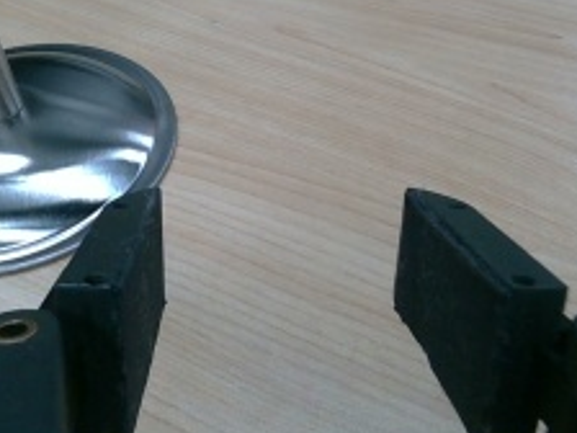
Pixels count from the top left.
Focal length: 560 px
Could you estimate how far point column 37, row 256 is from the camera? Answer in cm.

about 20.3 cm

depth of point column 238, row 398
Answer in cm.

about 17.7 cm

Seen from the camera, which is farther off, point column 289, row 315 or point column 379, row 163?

point column 379, row 163

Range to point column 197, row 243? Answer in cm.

about 21.4 cm

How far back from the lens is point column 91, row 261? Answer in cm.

about 7.9 cm

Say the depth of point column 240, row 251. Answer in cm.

about 21.2 cm

